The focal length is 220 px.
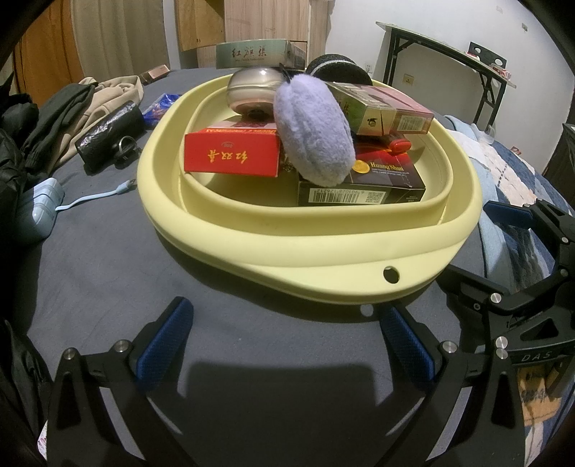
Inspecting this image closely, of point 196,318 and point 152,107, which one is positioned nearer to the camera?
point 196,318

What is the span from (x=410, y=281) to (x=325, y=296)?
0.114 ft

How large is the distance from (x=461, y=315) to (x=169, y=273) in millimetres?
187

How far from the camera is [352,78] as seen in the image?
154 mm

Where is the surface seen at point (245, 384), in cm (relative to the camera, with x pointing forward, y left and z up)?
(8.6, 1.7, -7.1)

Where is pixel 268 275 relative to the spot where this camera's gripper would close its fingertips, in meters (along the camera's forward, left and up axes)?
(-0.053, 0.004, 0.021)

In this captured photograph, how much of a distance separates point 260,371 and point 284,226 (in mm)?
71

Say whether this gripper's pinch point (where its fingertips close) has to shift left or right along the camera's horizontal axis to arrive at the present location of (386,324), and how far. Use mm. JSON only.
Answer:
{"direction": "right", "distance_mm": 54}

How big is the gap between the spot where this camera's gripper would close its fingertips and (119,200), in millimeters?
156

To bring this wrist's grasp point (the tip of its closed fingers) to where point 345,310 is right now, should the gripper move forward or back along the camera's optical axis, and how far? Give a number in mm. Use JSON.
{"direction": "back", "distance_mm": 23}

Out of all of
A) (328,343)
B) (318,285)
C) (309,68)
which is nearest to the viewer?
(318,285)

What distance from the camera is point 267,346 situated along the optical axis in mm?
98

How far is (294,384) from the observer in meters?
0.087

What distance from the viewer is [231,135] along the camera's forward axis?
10.0 cm

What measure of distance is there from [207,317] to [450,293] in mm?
151

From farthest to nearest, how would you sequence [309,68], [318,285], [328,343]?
1. [309,68]
2. [328,343]
3. [318,285]

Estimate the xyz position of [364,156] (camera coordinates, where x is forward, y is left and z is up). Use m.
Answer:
(0.121, -0.051, 0.050)

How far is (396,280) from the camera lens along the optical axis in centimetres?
7.5

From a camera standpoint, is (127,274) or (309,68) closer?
(127,274)

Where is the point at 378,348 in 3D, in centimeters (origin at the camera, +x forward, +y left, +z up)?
(9.5, -5.1, -5.9)

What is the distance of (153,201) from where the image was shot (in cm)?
9.3

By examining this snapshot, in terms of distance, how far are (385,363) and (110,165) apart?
0.297 meters

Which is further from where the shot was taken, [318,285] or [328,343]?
[328,343]

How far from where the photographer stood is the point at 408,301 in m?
0.108

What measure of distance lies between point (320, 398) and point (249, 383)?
0.035 metres

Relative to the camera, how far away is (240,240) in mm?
81

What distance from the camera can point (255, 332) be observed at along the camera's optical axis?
0.333 feet
